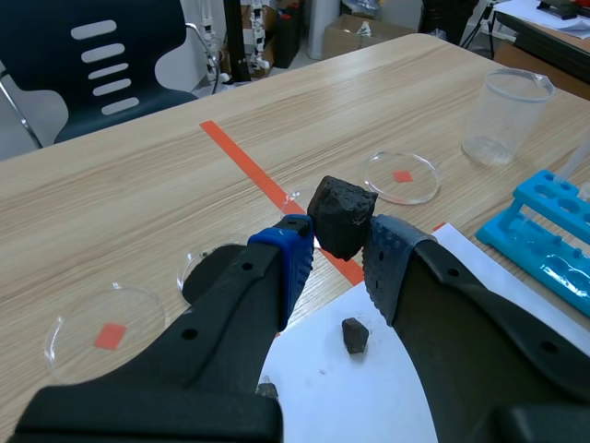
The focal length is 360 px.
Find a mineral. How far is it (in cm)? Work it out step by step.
Location: (341, 217)
Edge pixels: (327, 251), (351, 184)
Span in pixels = √((351 - 327)² + (251 - 184)²) = 71 px
True span ≈ 3.0 cm
Distance from the camera = focal length × true span / span in pixels = 360 × 3.0 / 71 = 15.2 cm
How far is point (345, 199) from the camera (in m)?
0.143
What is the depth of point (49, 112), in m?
0.980
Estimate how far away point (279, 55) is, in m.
2.256
